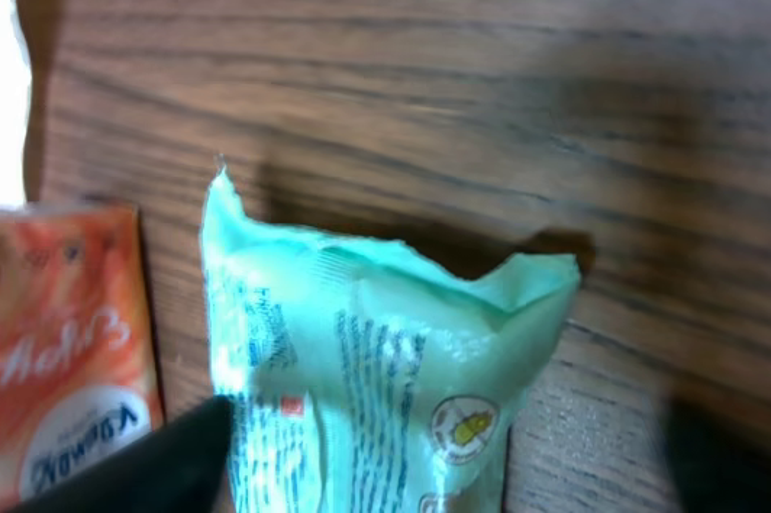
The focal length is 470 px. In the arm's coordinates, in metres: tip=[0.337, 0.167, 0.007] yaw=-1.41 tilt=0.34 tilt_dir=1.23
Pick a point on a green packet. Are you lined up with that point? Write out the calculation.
Green packet: at (380, 355)
Spot straight below the gripper: (451, 422)
Offset right in the picture ~ -0.010 m
Offset up in the picture ~ 0.019 m
Picture right, in the arm's axes = (cos(yaw), sin(yaw)) = (cos(-1.41), sin(-1.41)) = (0.160, -0.987)
Picture up, in the arm's axes = (-sin(yaw), cos(yaw)) = (0.987, 0.160)
Move = offset right * picture right + offset up * picture up = -0.010 * (0.160, -0.987) + 0.019 * (0.987, 0.160) = (0.017, 0.013) m
Target = tip + move = (0.337, 0.167) + (0.017, 0.013) = (0.354, 0.180) m
Length of the move = sqrt(0.017**2 + 0.013**2) = 0.021 m
Lined up (within 0.02 m)? 0.021 >= 0.02, so no
